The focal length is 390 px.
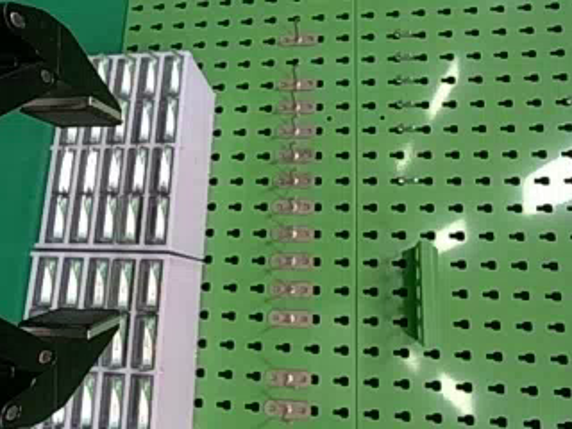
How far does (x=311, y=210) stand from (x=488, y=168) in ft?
1.067

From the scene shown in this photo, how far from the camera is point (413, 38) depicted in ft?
2.477

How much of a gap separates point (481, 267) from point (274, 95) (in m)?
0.497

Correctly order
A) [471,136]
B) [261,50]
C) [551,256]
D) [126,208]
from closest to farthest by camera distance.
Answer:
[126,208] → [551,256] → [471,136] → [261,50]

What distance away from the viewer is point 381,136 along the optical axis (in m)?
0.724

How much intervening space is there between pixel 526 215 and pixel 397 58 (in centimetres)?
37.9

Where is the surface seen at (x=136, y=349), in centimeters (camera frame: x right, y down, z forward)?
(-20.9, 18.9, 53.8)

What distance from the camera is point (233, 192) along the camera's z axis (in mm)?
737

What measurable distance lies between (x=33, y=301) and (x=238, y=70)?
55.3 centimetres

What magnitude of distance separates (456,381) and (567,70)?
1.957 ft

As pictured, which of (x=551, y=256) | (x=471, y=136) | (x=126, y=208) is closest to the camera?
(x=126, y=208)

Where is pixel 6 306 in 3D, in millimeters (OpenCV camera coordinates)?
(-398, 131, 544)

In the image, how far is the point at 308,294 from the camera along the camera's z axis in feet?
2.232

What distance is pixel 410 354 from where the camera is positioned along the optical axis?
64.0 centimetres

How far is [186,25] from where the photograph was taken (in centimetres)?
82.7

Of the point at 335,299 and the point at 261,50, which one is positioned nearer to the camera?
the point at 335,299

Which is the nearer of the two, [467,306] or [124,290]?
[124,290]

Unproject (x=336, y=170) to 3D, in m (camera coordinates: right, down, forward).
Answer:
(0.095, -0.081, 0.721)

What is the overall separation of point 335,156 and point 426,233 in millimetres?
216

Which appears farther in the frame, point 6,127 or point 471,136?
point 471,136

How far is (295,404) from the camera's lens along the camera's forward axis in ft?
2.113

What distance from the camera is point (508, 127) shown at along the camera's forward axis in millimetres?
706

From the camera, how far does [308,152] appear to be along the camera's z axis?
0.735 meters
